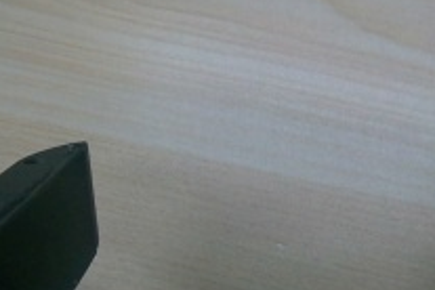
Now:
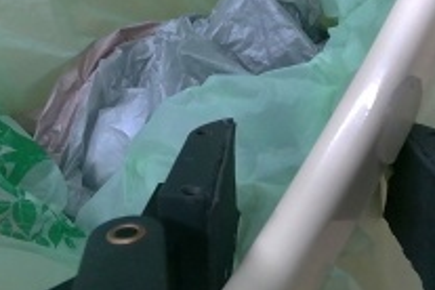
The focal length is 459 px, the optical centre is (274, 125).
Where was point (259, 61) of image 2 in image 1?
out of view
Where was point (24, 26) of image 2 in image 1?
out of view
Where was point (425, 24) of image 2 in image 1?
out of view
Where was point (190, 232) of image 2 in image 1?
on the gripper
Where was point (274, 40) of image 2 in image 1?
out of view
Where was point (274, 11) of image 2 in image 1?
out of view
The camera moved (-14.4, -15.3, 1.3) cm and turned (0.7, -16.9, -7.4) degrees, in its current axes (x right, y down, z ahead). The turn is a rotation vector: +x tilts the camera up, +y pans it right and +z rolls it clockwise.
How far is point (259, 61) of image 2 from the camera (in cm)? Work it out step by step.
In image 1: out of view, so can't triangulate
Estimated depth ~ 17.3 cm
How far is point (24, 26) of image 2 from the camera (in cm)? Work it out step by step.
In image 1: out of view, so can't triangulate
Estimated depth ~ 16.7 cm
